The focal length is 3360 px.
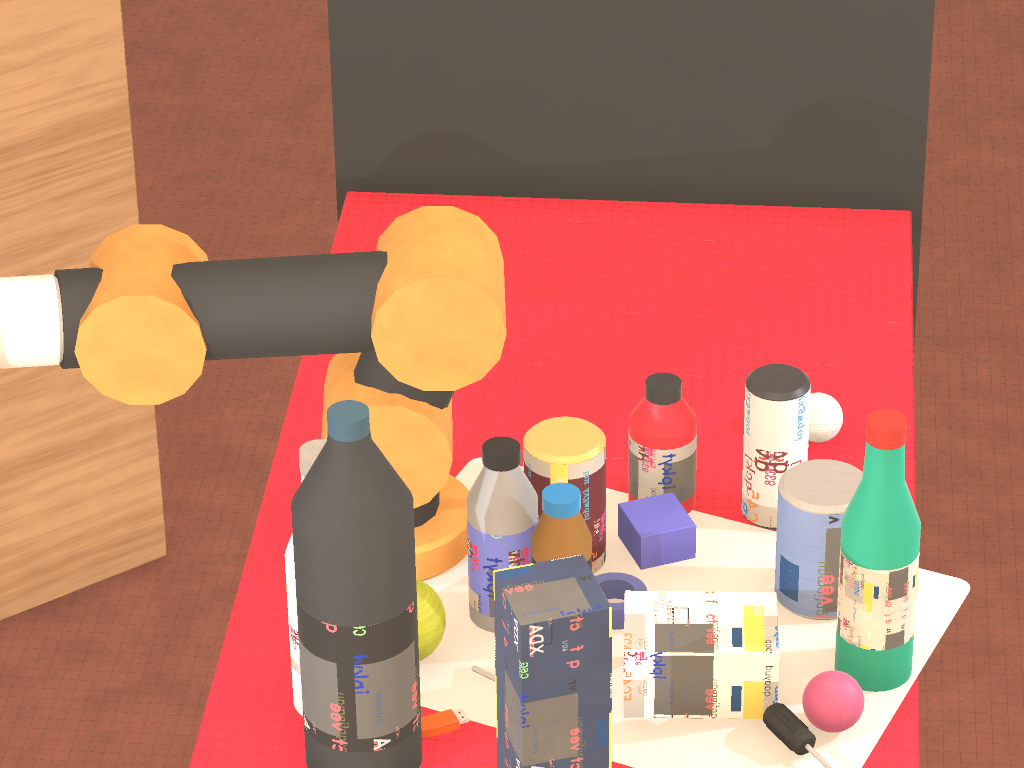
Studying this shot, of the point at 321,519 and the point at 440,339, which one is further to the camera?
the point at 440,339

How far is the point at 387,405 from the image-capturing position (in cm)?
263.7

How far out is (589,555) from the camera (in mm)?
2604

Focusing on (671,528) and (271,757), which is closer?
(271,757)

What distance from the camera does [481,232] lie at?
2.659 metres

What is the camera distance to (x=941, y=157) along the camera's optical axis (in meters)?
5.252

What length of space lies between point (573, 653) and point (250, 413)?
2352 millimetres

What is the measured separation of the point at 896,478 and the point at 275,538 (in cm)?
55.6

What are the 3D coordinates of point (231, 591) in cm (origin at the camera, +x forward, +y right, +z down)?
(430.5, -35.9, 26.6)

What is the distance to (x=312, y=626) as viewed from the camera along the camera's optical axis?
2.429 m

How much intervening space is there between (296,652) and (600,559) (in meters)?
0.300

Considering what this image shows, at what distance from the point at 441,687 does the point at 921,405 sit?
2.149 m

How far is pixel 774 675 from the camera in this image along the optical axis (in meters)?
2.543

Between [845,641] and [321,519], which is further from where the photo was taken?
[845,641]

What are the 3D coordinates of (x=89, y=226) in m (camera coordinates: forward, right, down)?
(4.061, -0.511, -0.190)

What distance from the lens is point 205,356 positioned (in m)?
2.693

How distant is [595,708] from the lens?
7.798 ft
